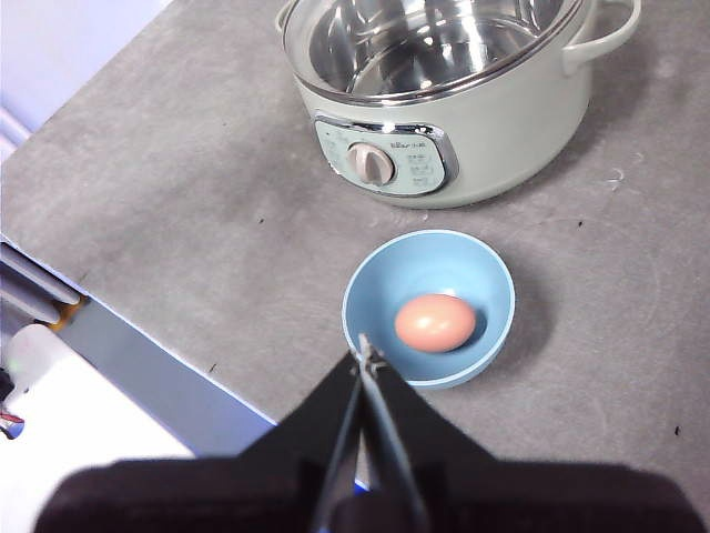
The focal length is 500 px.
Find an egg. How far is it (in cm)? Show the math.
Position in the image: (435, 322)
Edges: (395, 323), (475, 323)
Apparent span = 475 - 395 = 80 px
Physical span ≈ 5.8 cm
Distance = focal length · physical span / apparent span = 500 · 5.8 / 80 = 36.2 cm
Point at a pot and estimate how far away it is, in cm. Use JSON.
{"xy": [439, 100], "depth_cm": 33.4}
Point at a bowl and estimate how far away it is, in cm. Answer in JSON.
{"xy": [439, 261], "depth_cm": 39.0}
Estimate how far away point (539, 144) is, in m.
0.39
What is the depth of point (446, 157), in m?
0.37
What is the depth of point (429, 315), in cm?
35.0
